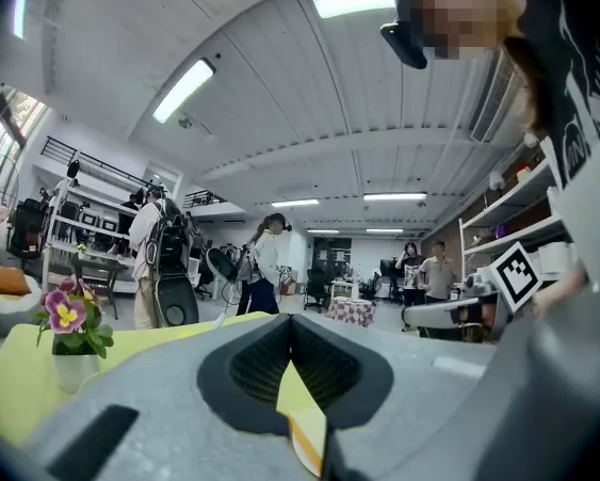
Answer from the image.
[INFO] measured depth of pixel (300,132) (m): 2.14
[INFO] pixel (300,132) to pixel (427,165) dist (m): 2.34
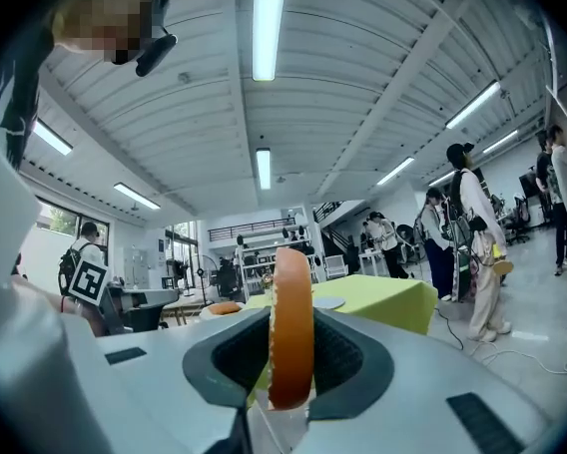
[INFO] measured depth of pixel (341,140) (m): 2.50
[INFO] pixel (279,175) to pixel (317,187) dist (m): 1.42
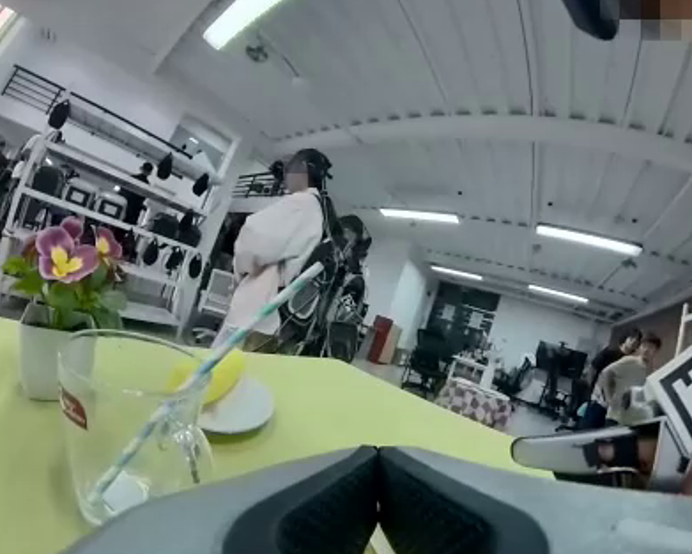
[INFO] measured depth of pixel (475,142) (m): 2.46
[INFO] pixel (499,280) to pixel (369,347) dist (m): 2.88
